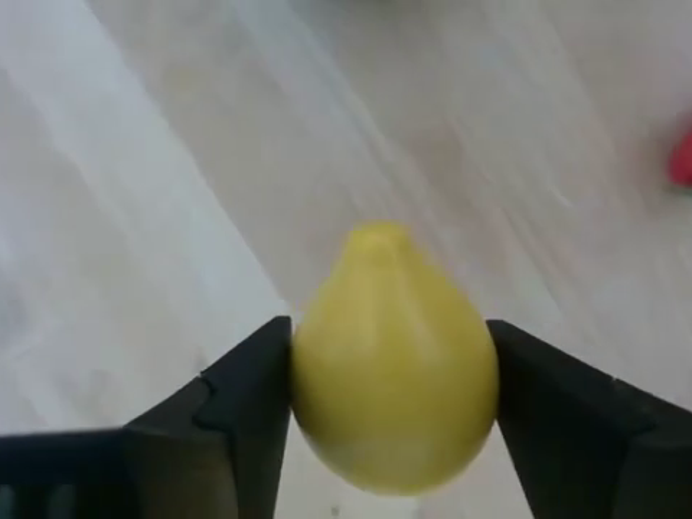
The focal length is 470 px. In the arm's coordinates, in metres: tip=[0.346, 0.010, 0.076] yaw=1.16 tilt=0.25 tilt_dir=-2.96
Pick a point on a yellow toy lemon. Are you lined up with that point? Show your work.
Yellow toy lemon: pixel (394, 359)
Spot straight below the gripper: (399, 345)
Gap right in the picture ≈ 0.001 m
Gap up in the picture ≈ 0.006 m, after correcting for the viewing angle (in raw pixels, the point is below the landing spot)
Picture right, in the arm's axes = (cos(yaw), sin(yaw)) = (cos(1.16), sin(1.16)) = (0.399, 0.917)
Picture up, in the arm's axes = (-sin(yaw), cos(yaw)) = (-0.917, 0.399)
Move = gap right × picture right + gap up × picture up = 0.001 × (0.399, 0.917) + 0.006 × (-0.917, 0.399) = (-0.005, 0.003) m
New position = tip + move = (0.346, 0.010) + (-0.005, 0.003) = (0.341, 0.013) m
Distance to move = √((-0.005)² + 0.003²) = 0.006 m
Lined up (within 0.02 m)? 0.006 < 0.02, so yes
